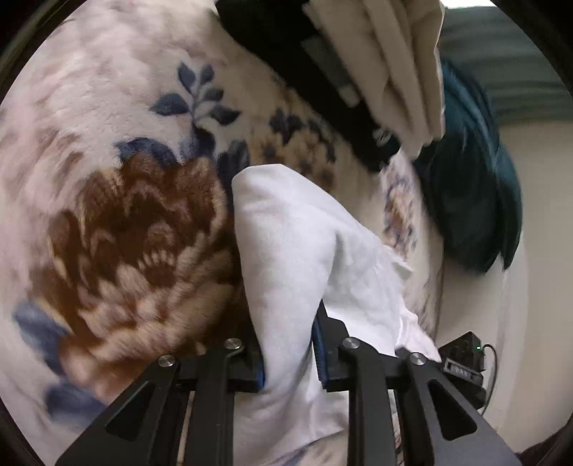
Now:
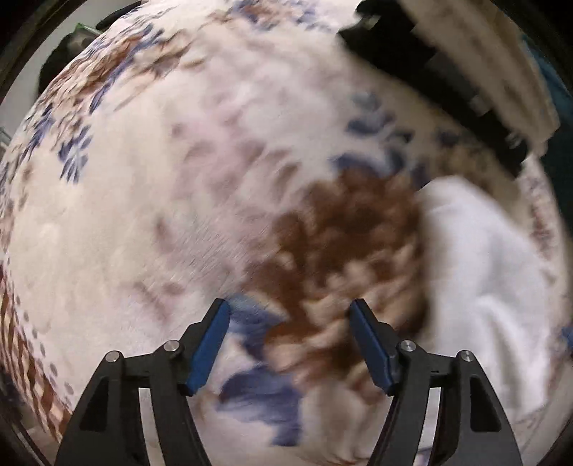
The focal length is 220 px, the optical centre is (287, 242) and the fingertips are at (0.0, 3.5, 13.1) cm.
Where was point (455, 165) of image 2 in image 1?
[288, 153]
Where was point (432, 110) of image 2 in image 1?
[282, 93]
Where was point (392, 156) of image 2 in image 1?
[201, 139]
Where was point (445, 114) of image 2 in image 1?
[299, 99]
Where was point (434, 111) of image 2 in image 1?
[284, 95]
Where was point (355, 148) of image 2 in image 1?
[155, 129]
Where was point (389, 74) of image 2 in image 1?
[248, 51]
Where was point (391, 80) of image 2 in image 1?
[248, 58]
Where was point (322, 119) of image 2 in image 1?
[129, 94]
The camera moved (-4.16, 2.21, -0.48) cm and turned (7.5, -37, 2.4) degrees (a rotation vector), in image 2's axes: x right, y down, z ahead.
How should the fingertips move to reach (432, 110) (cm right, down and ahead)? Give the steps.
Same point in image 1: (282, 93)
Lens distortion: too large to triangulate
Depth ≈ 16.2 cm
Right of the camera ≈ 15.2 cm
Down from the camera ≈ -13.9 cm
Offset = (right, down, depth) - fingertips = (15.2, -13.9, 16.2) - (0.0, 3.5, 13.1) = (15.2, -17.4, 3.1) cm
Between the fingers? no
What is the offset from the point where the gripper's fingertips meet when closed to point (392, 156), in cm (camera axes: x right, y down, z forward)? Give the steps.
Same point in image 1: (201, 139)
Lens distortion: too large to triangulate
Depth ≈ 14.3 cm
Right of the camera ≈ 7.9 cm
Down from the camera ≈ -6.5 cm
Offset = (right, down, depth) - fingertips = (7.9, -6.5, 14.3) - (0.0, 3.5, 13.1) = (7.9, -10.0, 1.2) cm
Between the fingers? no
